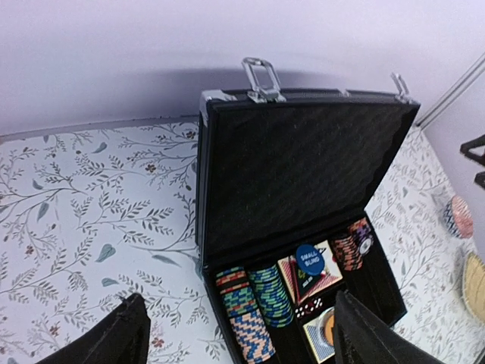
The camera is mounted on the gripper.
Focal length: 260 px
1. how far is the silver latch at (260, 94) away from the gripper tips
[centimeters]
About 14.2 cm from the silver latch at (260, 94).
